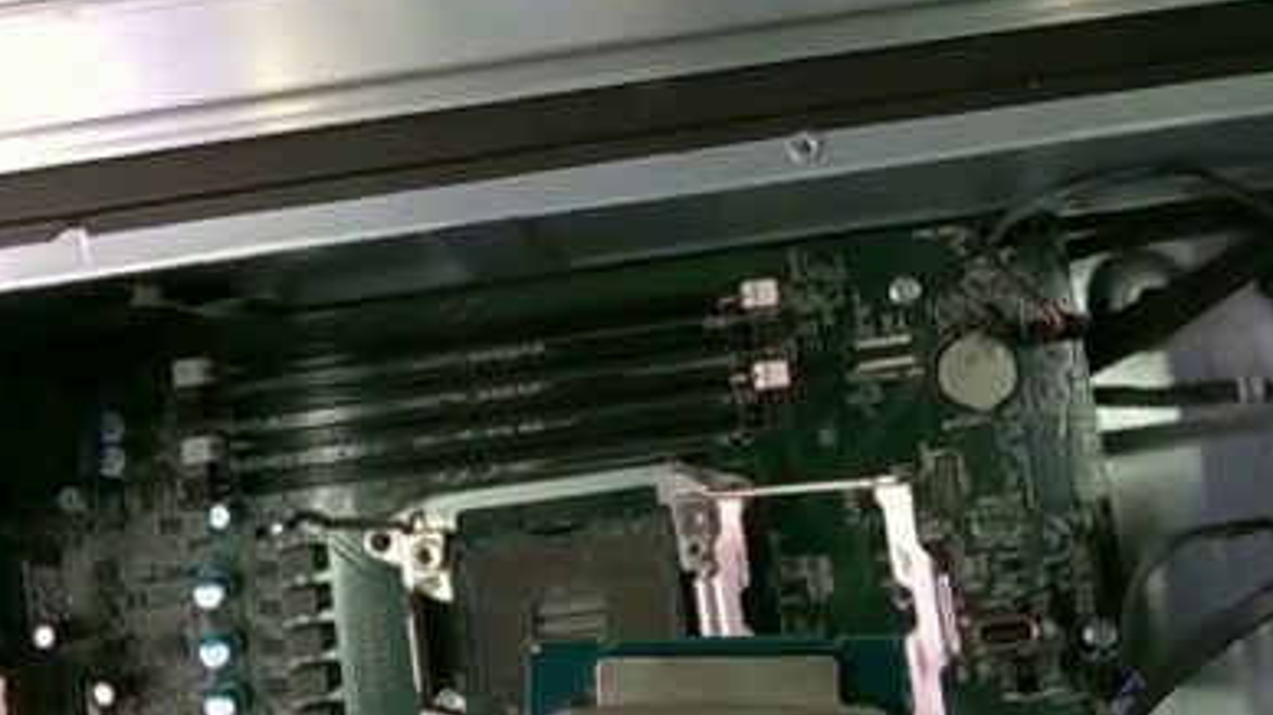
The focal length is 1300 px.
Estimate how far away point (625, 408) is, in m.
0.34
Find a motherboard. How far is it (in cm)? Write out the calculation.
Pixel: (306, 532)
Endpoints: (16, 602), (1108, 559)
Apparent size = √((1108 - 16)² + (602 - 559)²) = 1093 px
Physical size ≈ 28.7 cm
Depth = focal length × physical size / apparent size = 1300 × 28.7 / 1093 = 34.1 cm
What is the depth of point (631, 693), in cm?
15.0
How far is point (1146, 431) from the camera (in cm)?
35.3
